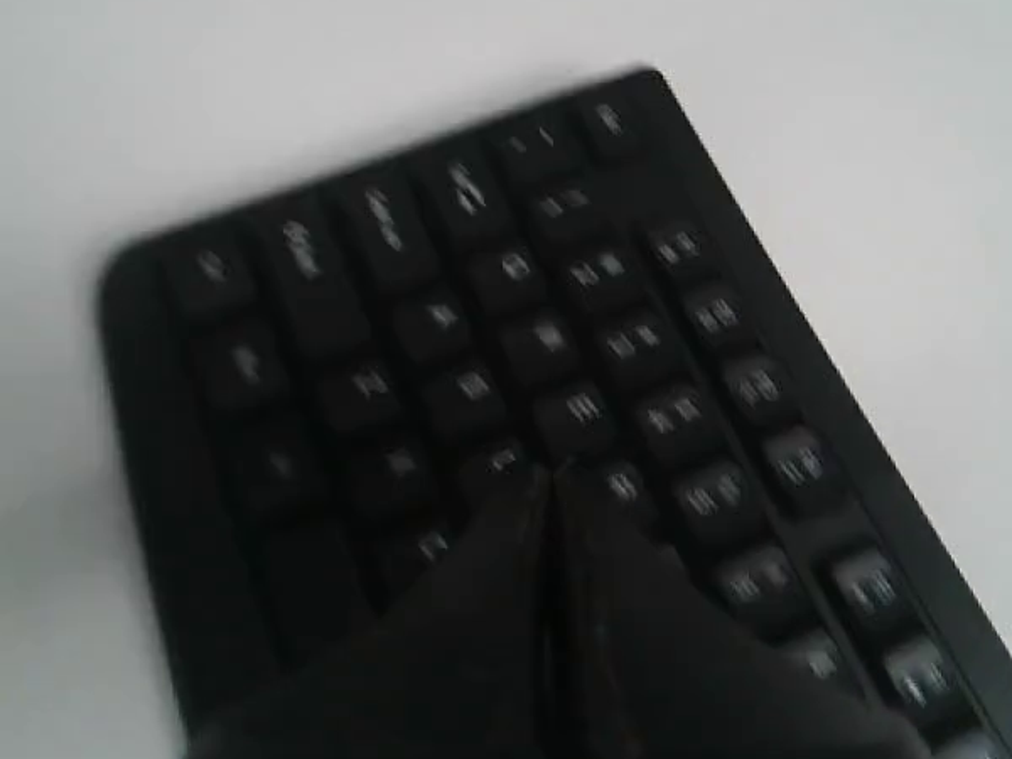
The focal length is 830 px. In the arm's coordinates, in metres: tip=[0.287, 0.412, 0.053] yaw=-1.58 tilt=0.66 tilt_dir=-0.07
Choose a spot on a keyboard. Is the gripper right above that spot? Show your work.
Keyboard: at (349, 353)
Where the gripper would land: (523, 576)
Error right in the picture ≈ -0.039 m
Error up in the picture ≈ 0.044 m
Picture right, in the arm's axes = (cos(yaw), sin(yaw)) = (cos(-1.58), sin(-1.58)) = (-0.009, -1.000)
Picture up, in the arm's axes = (-sin(yaw), cos(yaw)) = (1.000, -0.009)
Move = error right × picture right + error up × picture up = -0.039 × (-0.009, -1.000) + 0.044 × (1.000, -0.009) = (0.044, 0.039) m
Goal = tip + move = (0.287, 0.412) + (0.044, 0.039) = (0.331, 0.451) m
Distance to move = √(0.044² + 0.039²) = 0.059 m
Lined up (within 0.02 m)? 0.059 ≥ 0.02, so no
